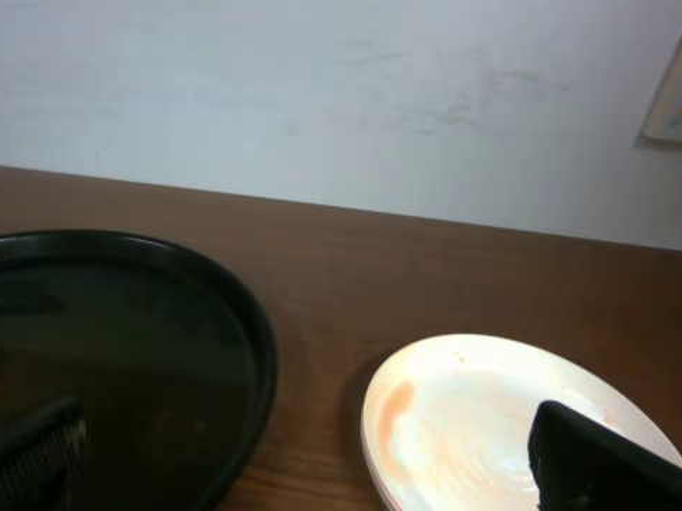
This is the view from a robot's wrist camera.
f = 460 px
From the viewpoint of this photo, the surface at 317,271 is 479 mm away.
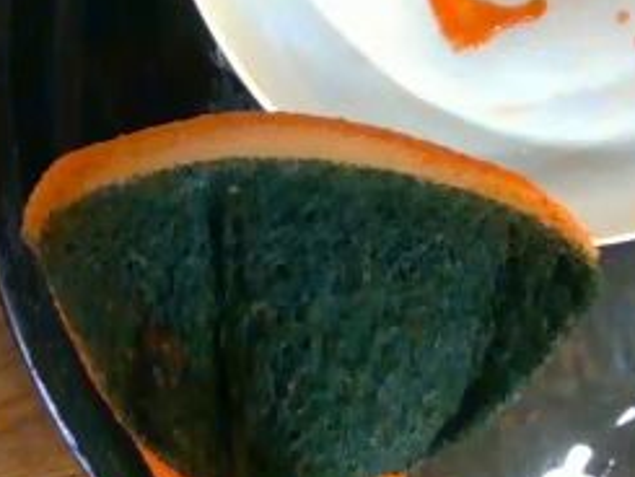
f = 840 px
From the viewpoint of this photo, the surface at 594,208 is 197 mm away.
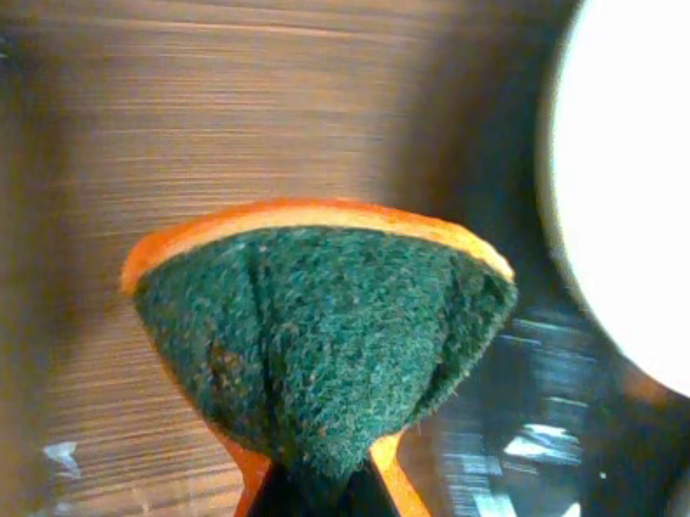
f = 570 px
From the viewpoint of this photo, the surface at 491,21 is 204 mm away.
